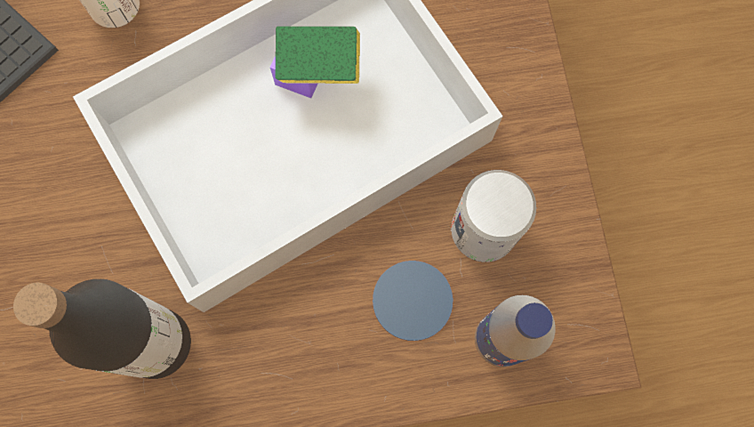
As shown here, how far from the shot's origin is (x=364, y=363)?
31.78 inches

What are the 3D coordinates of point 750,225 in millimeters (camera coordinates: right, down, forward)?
(831, 27, 1668)

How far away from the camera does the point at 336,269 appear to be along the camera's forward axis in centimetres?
83.3

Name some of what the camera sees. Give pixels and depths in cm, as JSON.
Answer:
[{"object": "bottle", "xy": [515, 331], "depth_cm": 66.7}]

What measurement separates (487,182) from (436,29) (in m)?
0.20

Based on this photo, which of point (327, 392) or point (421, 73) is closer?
point (327, 392)

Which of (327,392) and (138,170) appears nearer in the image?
(327,392)

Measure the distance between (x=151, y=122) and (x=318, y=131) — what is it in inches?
7.68

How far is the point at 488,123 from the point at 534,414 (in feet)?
3.09

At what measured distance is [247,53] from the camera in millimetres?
897

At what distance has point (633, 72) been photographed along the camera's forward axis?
1762mm

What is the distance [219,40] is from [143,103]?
11.9cm

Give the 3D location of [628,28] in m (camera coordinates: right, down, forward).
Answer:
(0.600, -0.440, 1.791)

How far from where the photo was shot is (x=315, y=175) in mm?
858

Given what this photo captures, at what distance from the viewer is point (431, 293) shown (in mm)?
823

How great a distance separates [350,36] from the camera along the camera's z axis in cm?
79.5

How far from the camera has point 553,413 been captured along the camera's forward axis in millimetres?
1561
